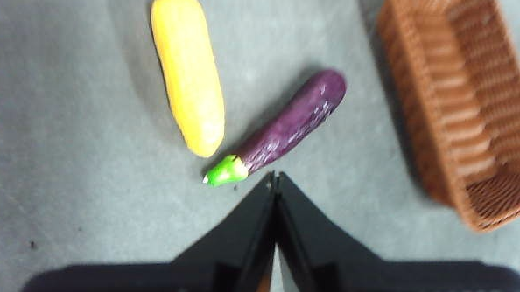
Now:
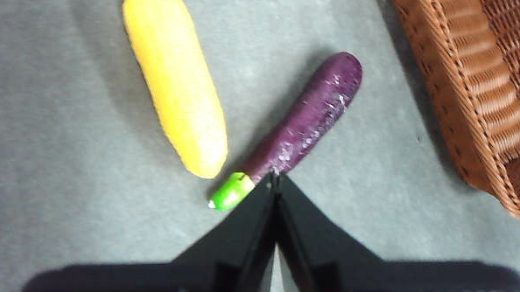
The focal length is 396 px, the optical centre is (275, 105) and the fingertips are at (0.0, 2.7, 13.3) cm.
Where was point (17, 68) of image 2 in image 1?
[59, 46]
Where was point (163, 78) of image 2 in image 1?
[177, 69]
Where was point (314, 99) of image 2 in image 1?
[302, 104]
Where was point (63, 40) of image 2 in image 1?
[98, 29]
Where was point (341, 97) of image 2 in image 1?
[325, 105]
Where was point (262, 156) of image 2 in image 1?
[253, 145]
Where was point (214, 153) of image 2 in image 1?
[213, 135]
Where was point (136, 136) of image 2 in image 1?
[148, 114]
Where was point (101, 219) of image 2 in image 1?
[111, 178]
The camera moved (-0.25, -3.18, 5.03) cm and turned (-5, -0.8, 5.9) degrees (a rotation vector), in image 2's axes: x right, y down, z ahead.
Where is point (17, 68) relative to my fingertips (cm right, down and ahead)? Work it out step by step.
Match in image 1: (59, 46)
Lens distortion: small
With the camera's turn undone = (59, 46) rotated by (5, 0.8, -5.9) degrees = (56, 33)
Shift in x = 56 - 17 = 39 px
Pixels from centre = 56 - 275 = -219 px
Depth = (focal length · move right - pixels from centre · move ahead) / shift = (396 · (-0.25) - (-219) · 5.03) / 39 = (-99 - (-1101.57)) / 39 = 1002.57 / 39 = 25.7 cm
Right of the camera ≈ -16.6 cm
Down from the camera ≈ -2.4 cm
Offset = (right, down, depth) - fingertips = (-16.6, -2.4, 25.7) - (0.0, 2.7, 13.3) = (-16.6, -5.1, 12.4) cm
Is that point where the fingertips would close? no
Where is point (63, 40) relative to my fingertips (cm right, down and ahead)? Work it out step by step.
Match in image 1: (98, 29)
Lens distortion: small
With the camera's turn undone = (98, 29) rotated by (5, 0.8, -5.9) degrees = (93, 12)
Shift in x = 93 - 63 = 30 px
Pixels from centre = 93 - 275 = -182 px
Depth = (focal length · move right - pixels from centre · move ahead) / shift = (396 · (-0.25) - (-182) · 5.03) / 30 = (-99 - (-915.46)) / 30 = 816.46 / 30 = 27.2 cm
Right of the camera ≈ -14.4 cm
Down from the camera ≈ -4.4 cm
Offset = (right, down, depth) - fingertips = (-14.4, -4.4, 27.2) - (0.0, 2.7, 13.3) = (-14.4, -7.1, 13.9) cm
Is that point where the fingertips would close? no
